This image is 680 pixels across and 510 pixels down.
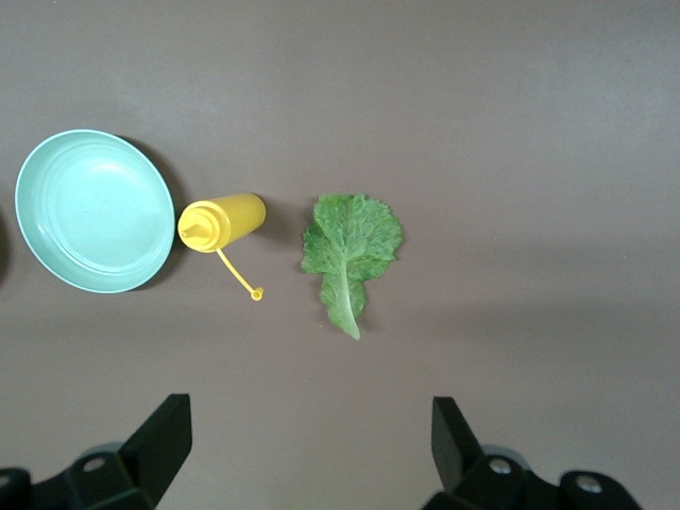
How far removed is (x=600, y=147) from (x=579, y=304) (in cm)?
18.9

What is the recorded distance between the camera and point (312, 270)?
0.502 metres

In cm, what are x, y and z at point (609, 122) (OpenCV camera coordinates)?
(29.9, -15.0, 45.6)

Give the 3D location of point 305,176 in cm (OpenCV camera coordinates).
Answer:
(-4.5, -9.6, 49.3)

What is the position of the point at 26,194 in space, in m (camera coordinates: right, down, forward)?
(-0.386, -0.076, 0.496)

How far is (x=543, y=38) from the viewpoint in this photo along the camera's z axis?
1.449ft

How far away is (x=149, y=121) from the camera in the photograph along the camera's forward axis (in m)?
0.489

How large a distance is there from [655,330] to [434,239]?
30.1 centimetres

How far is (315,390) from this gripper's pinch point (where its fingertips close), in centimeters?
41.3

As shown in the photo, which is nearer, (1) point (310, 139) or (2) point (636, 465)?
(1) point (310, 139)

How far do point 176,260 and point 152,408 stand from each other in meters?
0.225

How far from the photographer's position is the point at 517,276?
50.3cm

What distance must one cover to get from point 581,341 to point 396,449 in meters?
0.284

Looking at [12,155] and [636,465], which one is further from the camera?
[636,465]

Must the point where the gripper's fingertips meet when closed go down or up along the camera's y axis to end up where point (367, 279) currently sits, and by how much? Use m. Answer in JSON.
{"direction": "up", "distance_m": 0.031}

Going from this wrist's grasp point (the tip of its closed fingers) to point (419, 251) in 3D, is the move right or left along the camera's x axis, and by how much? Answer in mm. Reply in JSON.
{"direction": "right", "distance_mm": 104}

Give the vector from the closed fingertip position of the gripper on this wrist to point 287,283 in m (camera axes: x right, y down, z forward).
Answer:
(-0.060, -0.026, 0.362)

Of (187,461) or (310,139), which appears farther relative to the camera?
(187,461)

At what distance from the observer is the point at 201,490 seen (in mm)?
607

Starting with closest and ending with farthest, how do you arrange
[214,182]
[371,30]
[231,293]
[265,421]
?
[371,30], [214,182], [231,293], [265,421]

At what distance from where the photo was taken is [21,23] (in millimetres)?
473

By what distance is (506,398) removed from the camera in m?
0.541

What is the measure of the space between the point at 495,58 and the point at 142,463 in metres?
0.489

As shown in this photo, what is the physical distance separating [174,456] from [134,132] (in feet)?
1.515

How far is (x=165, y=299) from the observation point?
541 mm

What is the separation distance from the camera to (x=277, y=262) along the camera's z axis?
52.0cm

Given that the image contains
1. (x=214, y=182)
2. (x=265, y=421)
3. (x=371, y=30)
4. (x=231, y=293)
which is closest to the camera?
(x=371, y=30)
